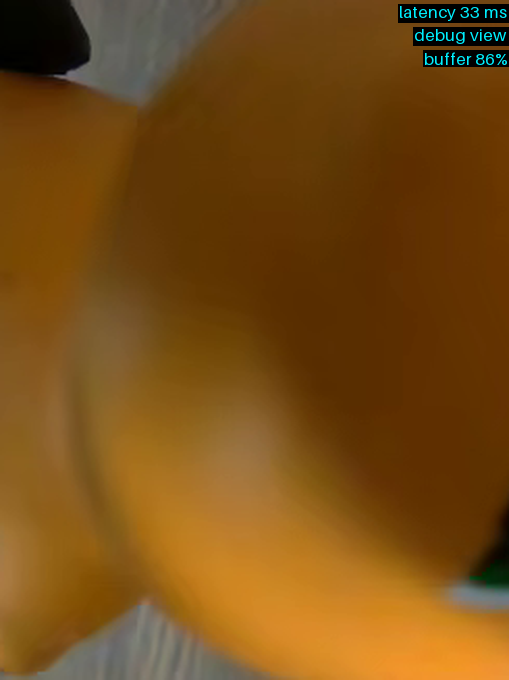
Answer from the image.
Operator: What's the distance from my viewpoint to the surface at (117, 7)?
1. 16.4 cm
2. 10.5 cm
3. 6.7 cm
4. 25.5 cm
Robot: 1.
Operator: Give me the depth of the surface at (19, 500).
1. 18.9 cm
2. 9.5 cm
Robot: 2.
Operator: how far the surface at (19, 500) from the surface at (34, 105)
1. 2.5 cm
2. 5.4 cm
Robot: 2.
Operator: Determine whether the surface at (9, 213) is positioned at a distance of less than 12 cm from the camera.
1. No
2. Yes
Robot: 2.
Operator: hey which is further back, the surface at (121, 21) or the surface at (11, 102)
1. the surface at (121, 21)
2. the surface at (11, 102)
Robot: 1.
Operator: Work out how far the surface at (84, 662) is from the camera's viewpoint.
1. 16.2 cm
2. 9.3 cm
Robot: 1.
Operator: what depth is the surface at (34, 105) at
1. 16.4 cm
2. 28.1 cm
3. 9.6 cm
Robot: 3.
